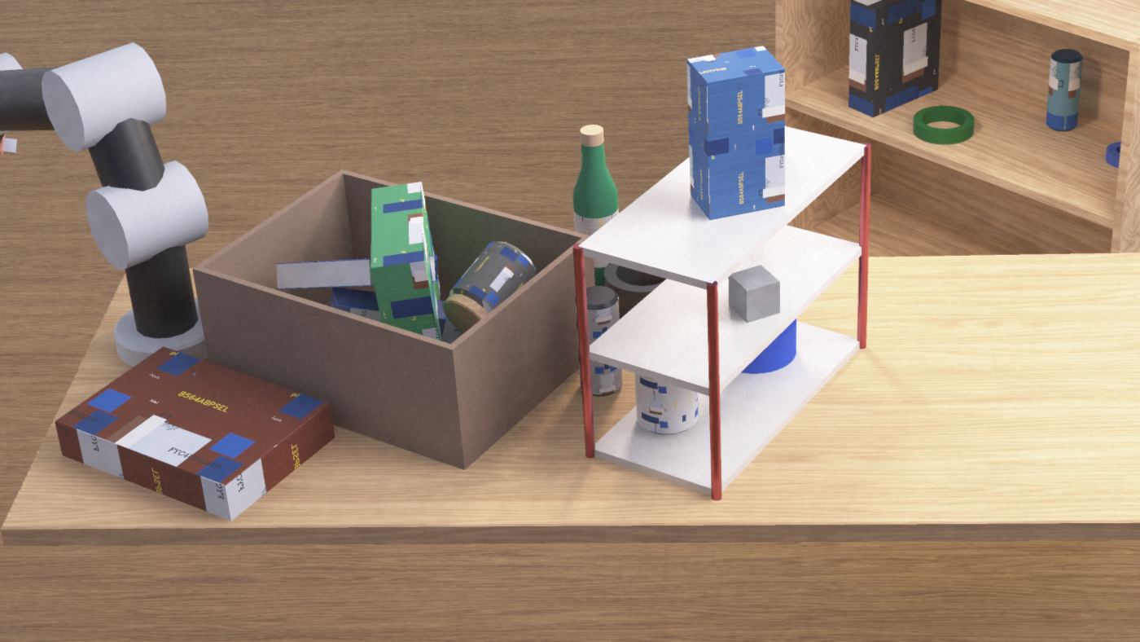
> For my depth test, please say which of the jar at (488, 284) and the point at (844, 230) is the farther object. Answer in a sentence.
Seen from the camera, of the jar at (488, 284) and the point at (844, 230) the further one is the point at (844, 230).
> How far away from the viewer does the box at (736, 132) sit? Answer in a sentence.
The estimated depth of the box at (736, 132) from the camera is 2.30 m.
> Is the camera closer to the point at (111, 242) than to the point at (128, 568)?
Yes.
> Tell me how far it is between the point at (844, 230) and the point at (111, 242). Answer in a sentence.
The estimated distance from the point at (111, 242) to the point at (844, 230) is 1.70 m.
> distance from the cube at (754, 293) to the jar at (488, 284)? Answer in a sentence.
The actual distance between the cube at (754, 293) and the jar at (488, 284) is close to 0.34 m.
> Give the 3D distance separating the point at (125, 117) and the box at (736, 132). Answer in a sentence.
Measured in 3D, the distance from the point at (125, 117) to the box at (736, 132) is 0.79 m.
